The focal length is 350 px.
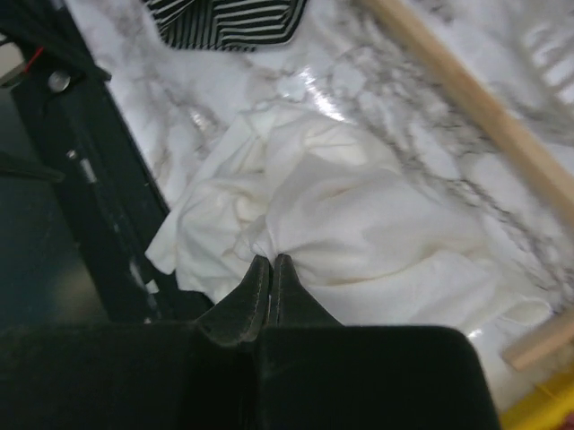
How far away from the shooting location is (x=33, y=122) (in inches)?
18.66

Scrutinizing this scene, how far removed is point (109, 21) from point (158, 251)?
31.7 centimetres

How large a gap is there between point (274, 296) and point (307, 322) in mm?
20

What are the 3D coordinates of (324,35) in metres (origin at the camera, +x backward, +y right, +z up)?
(-0.400, 0.040, 0.208)

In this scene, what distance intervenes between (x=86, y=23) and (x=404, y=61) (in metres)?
0.418

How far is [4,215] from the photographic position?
0.476 m

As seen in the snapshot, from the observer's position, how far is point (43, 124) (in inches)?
18.53

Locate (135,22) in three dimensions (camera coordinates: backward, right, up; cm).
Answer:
(-45.2, -20.0, 25.3)

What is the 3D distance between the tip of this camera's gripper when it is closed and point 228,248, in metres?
0.196

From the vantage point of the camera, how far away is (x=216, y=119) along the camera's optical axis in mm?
421

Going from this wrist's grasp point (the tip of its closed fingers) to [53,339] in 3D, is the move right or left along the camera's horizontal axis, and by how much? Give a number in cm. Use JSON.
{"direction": "left", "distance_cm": 1.7}

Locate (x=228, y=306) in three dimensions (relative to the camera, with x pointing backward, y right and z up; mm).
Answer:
(-90, -16, -23)

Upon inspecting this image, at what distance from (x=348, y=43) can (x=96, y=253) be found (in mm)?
397

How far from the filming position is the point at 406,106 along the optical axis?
0.378 m

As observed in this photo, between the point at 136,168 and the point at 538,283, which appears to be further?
the point at 136,168

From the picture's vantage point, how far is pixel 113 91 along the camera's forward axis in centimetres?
45.3

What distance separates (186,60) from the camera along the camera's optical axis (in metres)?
0.434

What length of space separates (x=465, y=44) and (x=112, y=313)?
511 mm

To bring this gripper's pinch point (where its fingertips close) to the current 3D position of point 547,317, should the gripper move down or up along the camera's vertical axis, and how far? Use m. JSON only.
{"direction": "down", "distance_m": 0.079}

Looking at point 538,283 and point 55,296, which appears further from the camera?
point 55,296

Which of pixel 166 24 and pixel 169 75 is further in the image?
pixel 169 75

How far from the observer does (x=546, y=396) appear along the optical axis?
309mm

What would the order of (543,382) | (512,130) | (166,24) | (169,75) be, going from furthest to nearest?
(169,75)
(166,24)
(543,382)
(512,130)

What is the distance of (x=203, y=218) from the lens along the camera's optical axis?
35.5 cm

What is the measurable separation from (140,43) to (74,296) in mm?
337

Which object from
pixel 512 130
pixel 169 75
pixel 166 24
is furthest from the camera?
pixel 169 75

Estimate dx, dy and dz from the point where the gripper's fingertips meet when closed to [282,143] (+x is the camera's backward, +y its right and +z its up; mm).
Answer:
(-194, -1, 91)
